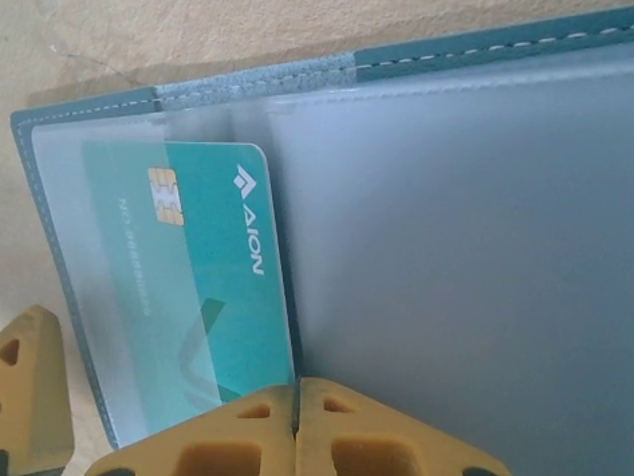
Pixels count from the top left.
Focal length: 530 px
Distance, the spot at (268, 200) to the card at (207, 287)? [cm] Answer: About 3 centimeters.
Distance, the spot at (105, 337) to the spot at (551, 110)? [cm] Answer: About 12 centimeters.
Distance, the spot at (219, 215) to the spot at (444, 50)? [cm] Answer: About 5 centimeters.
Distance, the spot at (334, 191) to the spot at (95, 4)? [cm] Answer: About 7 centimeters.
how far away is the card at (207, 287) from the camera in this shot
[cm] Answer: About 10 centimeters.
